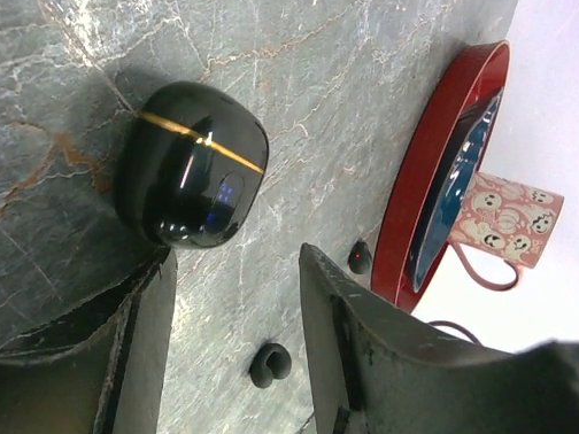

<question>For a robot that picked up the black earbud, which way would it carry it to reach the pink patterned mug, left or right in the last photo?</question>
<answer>right</answer>
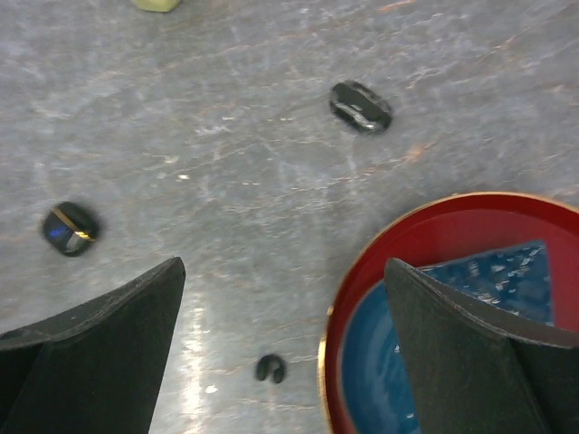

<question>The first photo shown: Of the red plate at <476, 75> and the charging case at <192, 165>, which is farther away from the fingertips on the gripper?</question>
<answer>red plate</answer>
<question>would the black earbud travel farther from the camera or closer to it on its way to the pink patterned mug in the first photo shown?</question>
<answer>farther</answer>
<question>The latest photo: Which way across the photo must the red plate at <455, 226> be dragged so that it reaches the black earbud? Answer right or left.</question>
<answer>left</answer>
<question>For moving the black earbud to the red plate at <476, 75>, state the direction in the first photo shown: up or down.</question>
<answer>up</answer>
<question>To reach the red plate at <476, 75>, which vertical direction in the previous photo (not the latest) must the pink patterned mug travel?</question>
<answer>up</answer>
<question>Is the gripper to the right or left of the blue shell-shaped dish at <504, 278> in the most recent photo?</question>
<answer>left</answer>
